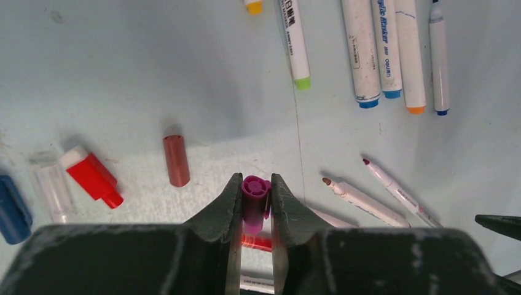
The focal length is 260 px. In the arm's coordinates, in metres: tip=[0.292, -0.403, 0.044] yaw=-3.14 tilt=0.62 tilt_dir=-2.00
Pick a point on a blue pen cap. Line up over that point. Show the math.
Blue pen cap: pixel (15, 215)
Spot straight below the gripper: (244, 158)
Offset right in the image ≈ -0.132 m
Offset up in the image ≈ -0.017 m
Image right, in the arm's axes = (cos(yaw), sin(yaw)) = (cos(-3.14), sin(-3.14)) = (-1.000, -0.002)
Image up, in the arm's axes = (-sin(yaw), cos(yaw)) = (0.002, -1.000)
Move = offset right × image right + offset up × image up = -0.132 × (-1.000, -0.002) + (-0.017) × (0.002, -1.000) = (0.132, 0.017) m
New position = tip + move = (0.292, -0.403) + (0.132, 0.017) = (0.424, -0.386) m
Distance to move = √(0.132² + 0.017²) = 0.133 m
Already lined up (within 0.02 m)? 0.133 ≥ 0.02, so no
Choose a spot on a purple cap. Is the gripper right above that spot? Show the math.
Purple cap: pixel (255, 187)
Spot straight below the gripper: (244, 158)
Offset right in the image ≈ -0.009 m (measured in the arm's xy plane; from this camera angle, the point appears right of the landing spot)
Offset up in the image ≈ 0.009 m (measured in the arm's xy plane; from this camera angle, the point appears below the landing spot)
Image right, in the arm's axes = (cos(yaw), sin(yaw)) = (cos(-3.14), sin(-3.14)) = (-1.000, -0.002)
Image up, in the arm's axes = (-sin(yaw), cos(yaw)) = (0.002, -1.000)
Move = offset right × image right + offset up × image up = -0.009 × (-1.000, -0.002) + 0.009 × (0.002, -1.000) = (0.009, -0.009) m
New position = tip + move = (0.292, -0.403) + (0.009, -0.009) = (0.301, -0.412) m
Distance to move = √(0.009² + (-0.009)²) = 0.013 m
Lined up (within 0.02 m)? 0.013 < 0.02, so yes
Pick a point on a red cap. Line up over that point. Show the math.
Red cap: pixel (83, 167)
Spot straight below the gripper: (244, 158)
Offset right in the image ≈ -0.092 m
Offset up in the image ≈ 0.009 m (measured in the arm's xy plane; from this camera angle, the point appears below the landing spot)
Image right, in the arm's axes = (cos(yaw), sin(yaw)) = (cos(-3.14), sin(-3.14)) = (-1.000, -0.002)
Image up, in the arm's axes = (-sin(yaw), cos(yaw)) = (0.002, -1.000)
Move = offset right × image right + offset up × image up = -0.092 × (-1.000, -0.002) + 0.009 × (0.002, -1.000) = (0.092, -0.009) m
New position = tip + move = (0.292, -0.403) + (0.092, -0.009) = (0.384, -0.412) m
Distance to move = √(0.092² + (-0.009)²) = 0.092 m
Already lined up (within 0.02 m)? 0.092 ≥ 0.02, so no
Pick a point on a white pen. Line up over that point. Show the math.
White pen: pixel (393, 187)
Spot straight below the gripper: (244, 158)
Offset right in the image ≈ 0.129 m
Offset up in the image ≈ -0.040 m
Image right, in the arm's axes = (cos(yaw), sin(yaw)) = (cos(-3.14), sin(-3.14)) = (-1.000, -0.002)
Image up, in the arm's axes = (-sin(yaw), cos(yaw)) = (0.002, -1.000)
Move = offset right × image right + offset up × image up = 0.129 × (-1.000, -0.002) + (-0.040) × (0.002, -1.000) = (-0.129, 0.040) m
New position = tip + move = (0.292, -0.403) + (-0.129, 0.040) = (0.163, -0.363) m
Distance to move = √((-0.129)² + 0.040²) = 0.135 m
Already lined up (within 0.02 m)? 0.135 ≥ 0.02, so no
